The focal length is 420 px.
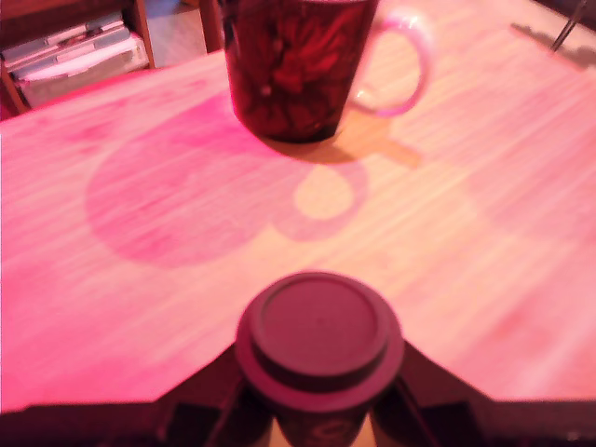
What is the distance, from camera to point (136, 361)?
0.152 metres

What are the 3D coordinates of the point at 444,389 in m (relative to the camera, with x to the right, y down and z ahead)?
(0.027, 0.030, 0.079)

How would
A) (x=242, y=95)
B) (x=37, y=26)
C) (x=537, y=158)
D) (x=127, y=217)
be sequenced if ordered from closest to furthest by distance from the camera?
(x=127, y=217) < (x=242, y=95) < (x=537, y=158) < (x=37, y=26)

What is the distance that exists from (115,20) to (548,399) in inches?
51.39

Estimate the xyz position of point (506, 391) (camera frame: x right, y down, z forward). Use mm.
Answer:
(78, 63, 162)

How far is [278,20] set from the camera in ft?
0.545

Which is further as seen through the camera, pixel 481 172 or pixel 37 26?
pixel 37 26

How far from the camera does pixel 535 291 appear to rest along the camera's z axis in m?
0.188

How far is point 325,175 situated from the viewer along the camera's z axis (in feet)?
0.704

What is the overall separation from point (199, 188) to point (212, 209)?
14 mm

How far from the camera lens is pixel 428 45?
0.581ft

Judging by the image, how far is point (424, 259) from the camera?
19.2 cm

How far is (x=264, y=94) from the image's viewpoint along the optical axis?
201 mm

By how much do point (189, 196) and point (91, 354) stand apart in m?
0.079

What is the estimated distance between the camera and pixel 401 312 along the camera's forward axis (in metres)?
0.175

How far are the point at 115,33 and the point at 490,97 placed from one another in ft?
3.835

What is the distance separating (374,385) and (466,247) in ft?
0.445

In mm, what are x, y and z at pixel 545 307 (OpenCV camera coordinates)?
(106, 35, 184)

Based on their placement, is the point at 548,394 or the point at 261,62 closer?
the point at 548,394

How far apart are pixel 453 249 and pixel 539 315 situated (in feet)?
0.146

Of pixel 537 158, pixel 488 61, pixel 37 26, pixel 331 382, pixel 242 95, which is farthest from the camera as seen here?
pixel 37 26

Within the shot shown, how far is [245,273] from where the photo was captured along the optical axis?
17.7cm

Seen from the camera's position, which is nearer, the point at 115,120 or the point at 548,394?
the point at 548,394
